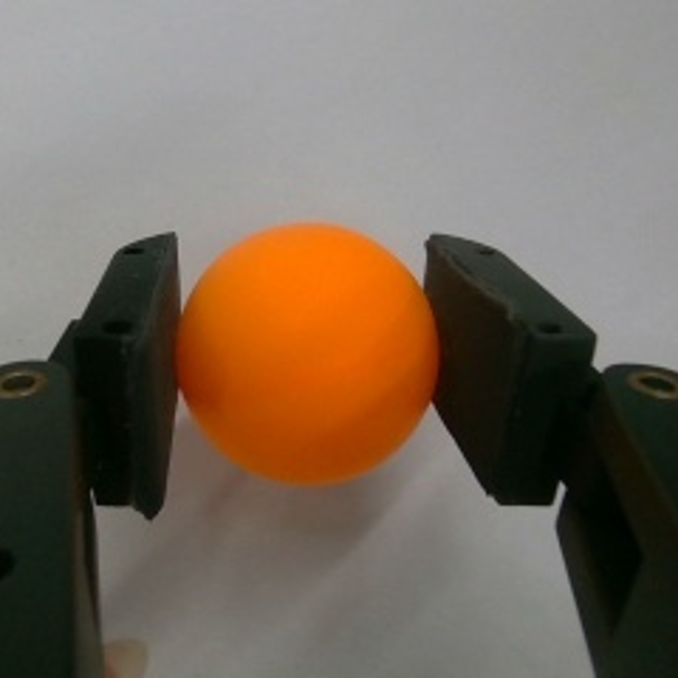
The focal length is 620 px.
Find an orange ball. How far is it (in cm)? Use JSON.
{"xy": [306, 351], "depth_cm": 8.3}
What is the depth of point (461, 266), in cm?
9.8
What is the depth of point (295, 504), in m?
0.117
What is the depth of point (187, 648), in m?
0.104
